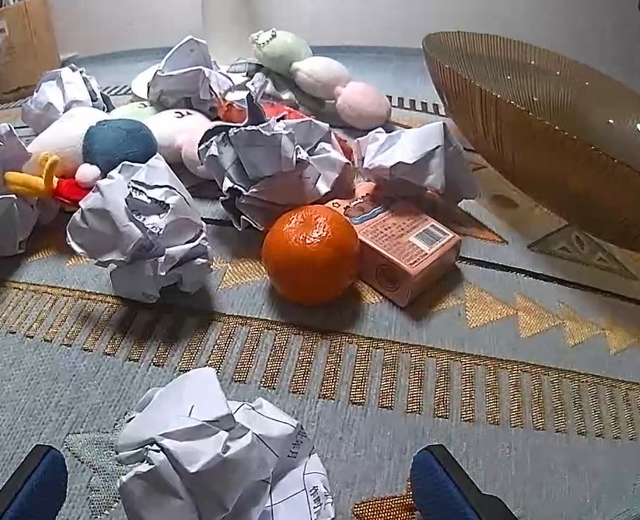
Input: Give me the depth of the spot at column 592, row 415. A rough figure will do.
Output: Approximately 15 cm.
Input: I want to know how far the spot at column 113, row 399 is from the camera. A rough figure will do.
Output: Approximately 13 cm.
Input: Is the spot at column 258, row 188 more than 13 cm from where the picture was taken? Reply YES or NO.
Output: YES
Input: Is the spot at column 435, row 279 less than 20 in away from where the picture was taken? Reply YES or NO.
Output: YES
